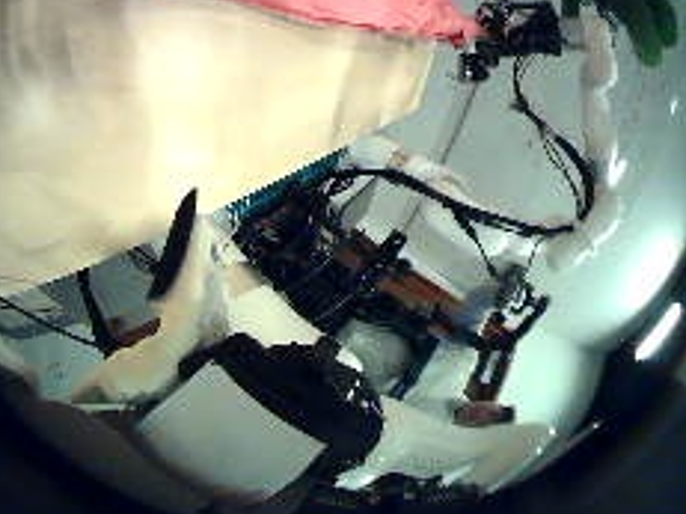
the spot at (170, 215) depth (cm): 23.0
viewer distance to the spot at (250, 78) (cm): 16.7
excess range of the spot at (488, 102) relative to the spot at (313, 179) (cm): 33.0
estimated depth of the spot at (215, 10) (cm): 8.4
